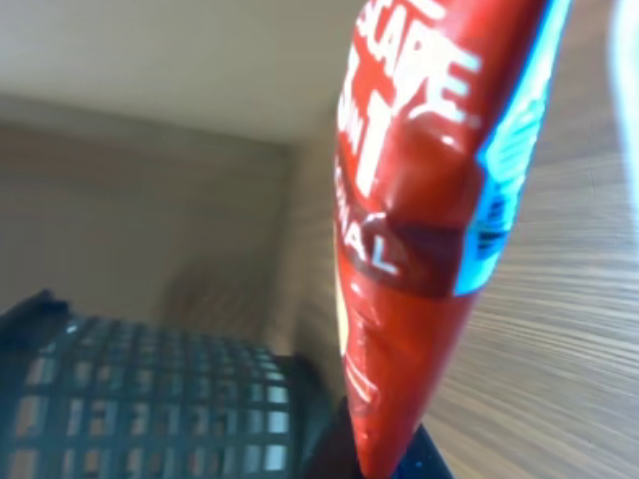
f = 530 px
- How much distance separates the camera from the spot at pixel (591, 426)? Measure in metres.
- It's 0.197 metres away.
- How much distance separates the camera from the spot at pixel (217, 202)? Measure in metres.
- It's 0.817 metres away.
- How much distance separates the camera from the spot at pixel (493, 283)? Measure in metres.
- It's 0.272 metres away.
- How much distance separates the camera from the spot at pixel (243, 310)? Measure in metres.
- It's 0.824 metres away.
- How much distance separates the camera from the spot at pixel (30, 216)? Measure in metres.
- It's 0.780 metres away.
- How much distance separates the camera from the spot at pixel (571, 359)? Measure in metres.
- It's 0.210 metres away.
